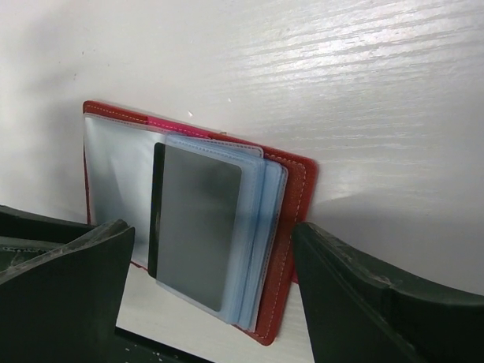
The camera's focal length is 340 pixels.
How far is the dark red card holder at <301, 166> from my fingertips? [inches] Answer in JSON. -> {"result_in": 1.9}
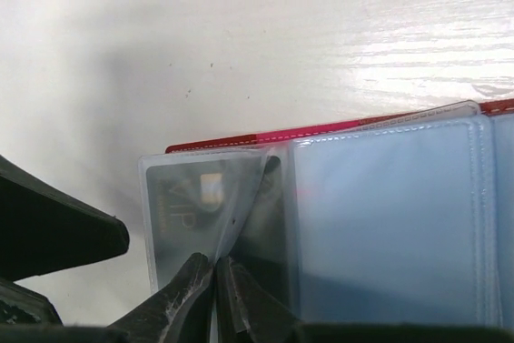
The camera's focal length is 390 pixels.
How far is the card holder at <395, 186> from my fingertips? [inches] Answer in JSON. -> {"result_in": 2.7}
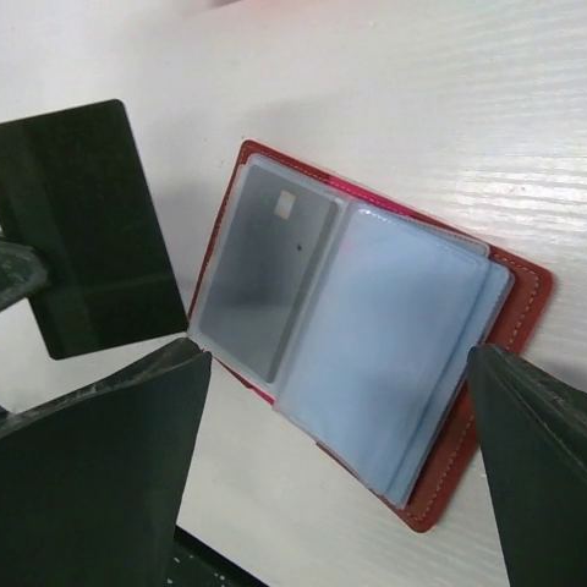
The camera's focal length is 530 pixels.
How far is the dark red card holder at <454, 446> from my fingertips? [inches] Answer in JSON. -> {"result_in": 2.5}
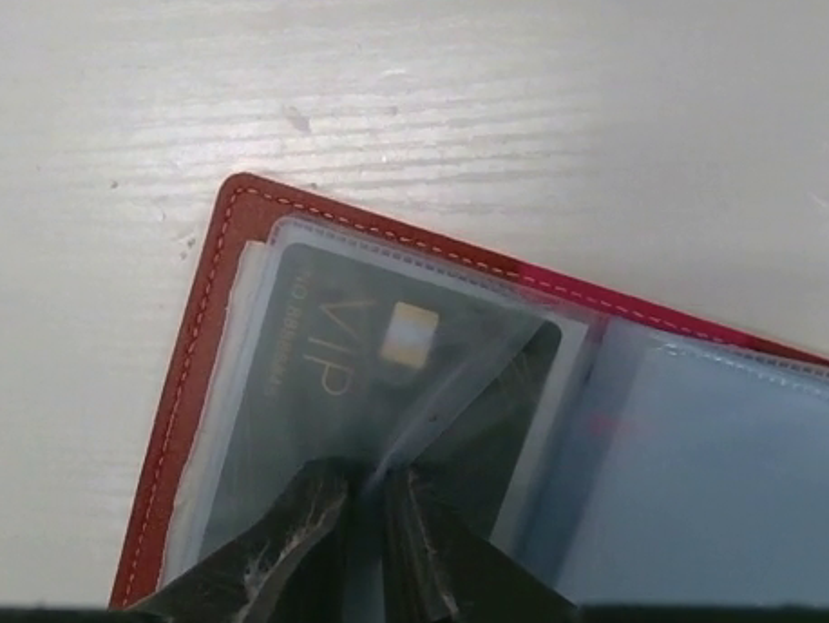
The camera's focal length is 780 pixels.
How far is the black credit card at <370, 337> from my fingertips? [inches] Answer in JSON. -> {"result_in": 1.1}
